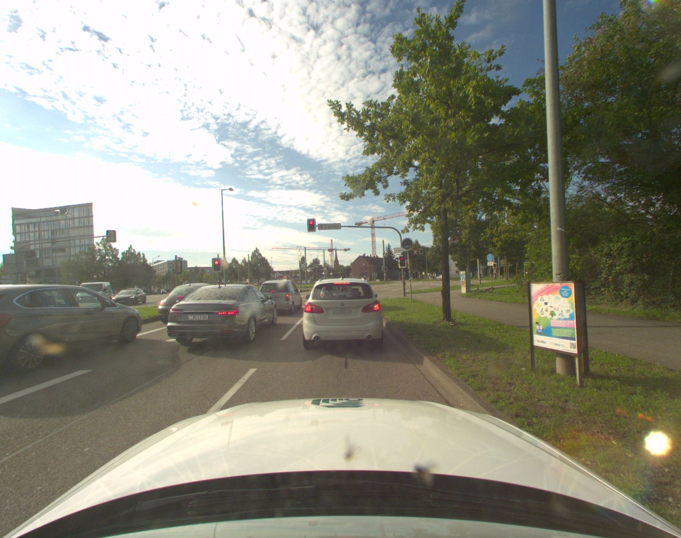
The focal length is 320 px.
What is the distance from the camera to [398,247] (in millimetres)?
24637

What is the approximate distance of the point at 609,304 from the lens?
9.59 m

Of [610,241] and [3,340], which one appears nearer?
[3,340]

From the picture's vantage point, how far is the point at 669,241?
8.20 meters

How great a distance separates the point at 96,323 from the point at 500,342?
8677 mm

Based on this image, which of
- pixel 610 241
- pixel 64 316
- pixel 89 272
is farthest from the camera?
pixel 89 272

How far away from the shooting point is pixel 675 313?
7554 millimetres

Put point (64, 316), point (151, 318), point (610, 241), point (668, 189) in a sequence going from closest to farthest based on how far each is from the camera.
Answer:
1. point (64, 316)
2. point (668, 189)
3. point (610, 241)
4. point (151, 318)

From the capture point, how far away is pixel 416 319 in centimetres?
1001

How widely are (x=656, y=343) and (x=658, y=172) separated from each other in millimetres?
4705

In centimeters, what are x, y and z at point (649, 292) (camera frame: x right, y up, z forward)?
(812, -63, 855)

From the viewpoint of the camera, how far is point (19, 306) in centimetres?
531

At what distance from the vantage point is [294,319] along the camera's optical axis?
1253cm

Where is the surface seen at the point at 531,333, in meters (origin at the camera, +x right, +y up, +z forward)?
(2.64, -0.89, 4.45)

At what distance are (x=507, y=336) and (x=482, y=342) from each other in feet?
3.25

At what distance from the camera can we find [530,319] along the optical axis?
174 inches

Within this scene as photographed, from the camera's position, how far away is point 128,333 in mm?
8048

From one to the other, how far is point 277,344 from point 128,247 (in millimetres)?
87091

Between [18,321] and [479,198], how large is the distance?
10.9 m

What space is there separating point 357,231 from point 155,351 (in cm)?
1890

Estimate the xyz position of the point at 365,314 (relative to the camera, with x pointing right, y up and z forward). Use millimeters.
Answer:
(520, -935, 6600)

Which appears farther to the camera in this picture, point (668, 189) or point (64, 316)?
point (668, 189)

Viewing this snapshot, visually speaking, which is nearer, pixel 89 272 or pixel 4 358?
pixel 4 358
